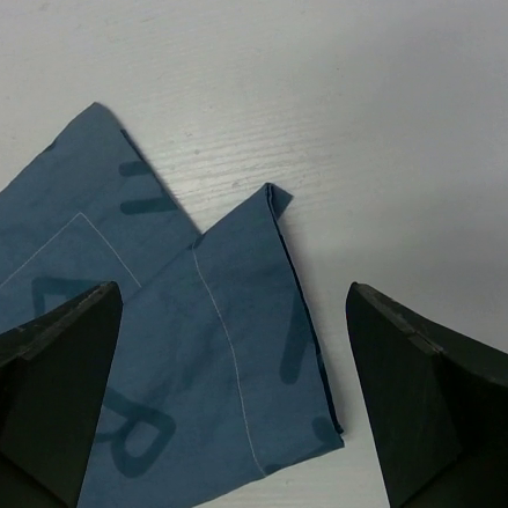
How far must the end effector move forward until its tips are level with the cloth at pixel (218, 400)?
Roughly 16 millimetres

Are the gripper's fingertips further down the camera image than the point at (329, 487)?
No

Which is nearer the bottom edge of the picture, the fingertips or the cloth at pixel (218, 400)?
The cloth at pixel (218, 400)

